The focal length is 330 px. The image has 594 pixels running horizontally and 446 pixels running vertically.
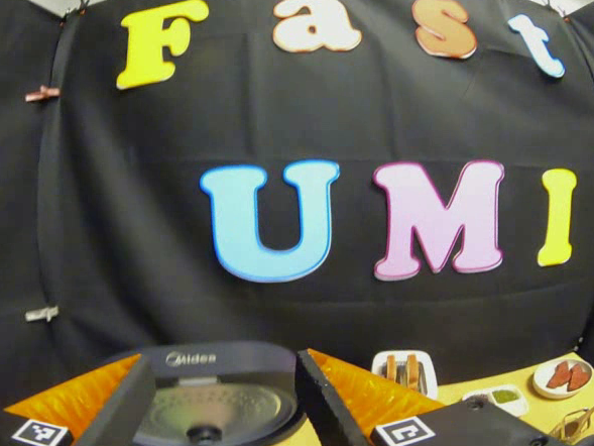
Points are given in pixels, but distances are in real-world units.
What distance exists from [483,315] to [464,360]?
0.486 ft

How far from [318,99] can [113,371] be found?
79.0 centimetres

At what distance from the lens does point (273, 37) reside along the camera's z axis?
30.10 inches

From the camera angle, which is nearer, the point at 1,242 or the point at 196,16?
the point at 1,242

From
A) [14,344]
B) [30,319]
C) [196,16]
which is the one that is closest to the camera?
[14,344]

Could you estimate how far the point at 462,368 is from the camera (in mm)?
727

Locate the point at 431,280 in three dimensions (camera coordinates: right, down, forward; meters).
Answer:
(0.338, 0.159, 0.745)

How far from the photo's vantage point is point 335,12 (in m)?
0.74

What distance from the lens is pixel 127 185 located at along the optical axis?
0.76 m

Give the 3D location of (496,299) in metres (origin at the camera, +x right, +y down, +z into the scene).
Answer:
(0.551, 0.231, 0.729)

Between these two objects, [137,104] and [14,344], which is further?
[137,104]

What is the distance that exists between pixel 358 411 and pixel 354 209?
26.97 inches

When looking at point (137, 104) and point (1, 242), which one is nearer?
point (1, 242)

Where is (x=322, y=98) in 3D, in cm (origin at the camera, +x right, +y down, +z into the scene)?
(7.6, -35.2, 76.0)

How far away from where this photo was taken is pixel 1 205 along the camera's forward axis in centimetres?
57.1

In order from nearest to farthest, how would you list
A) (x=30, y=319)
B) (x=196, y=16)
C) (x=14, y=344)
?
1. (x=14, y=344)
2. (x=30, y=319)
3. (x=196, y=16)

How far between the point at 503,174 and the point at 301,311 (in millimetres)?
666

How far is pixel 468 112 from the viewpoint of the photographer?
0.73 meters

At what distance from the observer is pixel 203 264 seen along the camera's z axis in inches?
30.56

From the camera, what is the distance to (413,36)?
73.8 centimetres

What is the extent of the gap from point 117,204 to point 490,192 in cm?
97.5

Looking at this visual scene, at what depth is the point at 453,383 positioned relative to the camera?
2.375 feet

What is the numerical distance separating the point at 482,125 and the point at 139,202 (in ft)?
3.10
